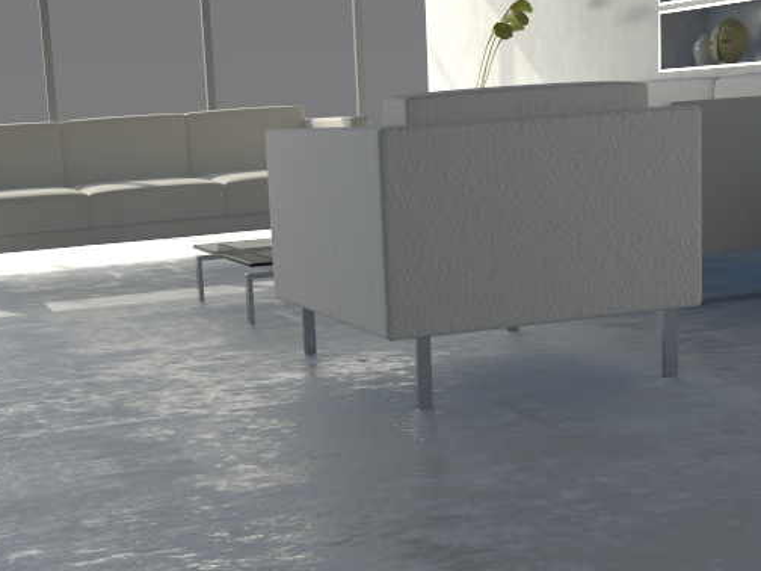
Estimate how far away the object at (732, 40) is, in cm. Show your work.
Opposite edges: (730, 16), (730, 63)
Physical span ~ 17.2 cm
Span in pixels = 63 - 16 = 47 px
Focal length ~ 1340 px
Distance = focal length * physical span / span in pixels = 1340 * 17.2 / 47 = 490.4 cm
